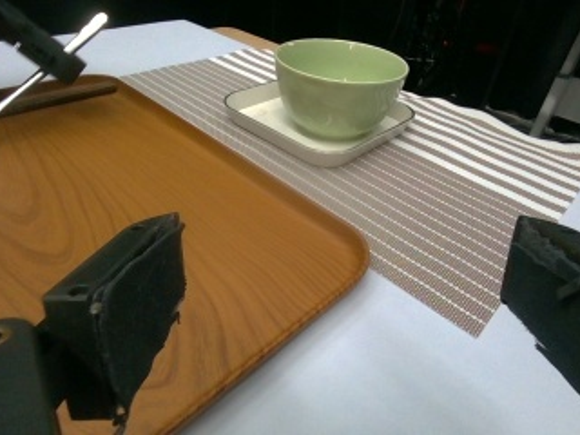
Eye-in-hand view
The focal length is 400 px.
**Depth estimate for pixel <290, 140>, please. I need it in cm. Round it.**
33 centimetres

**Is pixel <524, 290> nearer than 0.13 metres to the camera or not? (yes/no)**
yes

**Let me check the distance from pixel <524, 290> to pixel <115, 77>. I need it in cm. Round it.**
49 centimetres

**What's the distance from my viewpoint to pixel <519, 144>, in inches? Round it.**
15 inches

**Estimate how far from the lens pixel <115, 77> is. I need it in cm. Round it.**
46 centimetres

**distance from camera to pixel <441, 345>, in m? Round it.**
0.20 metres

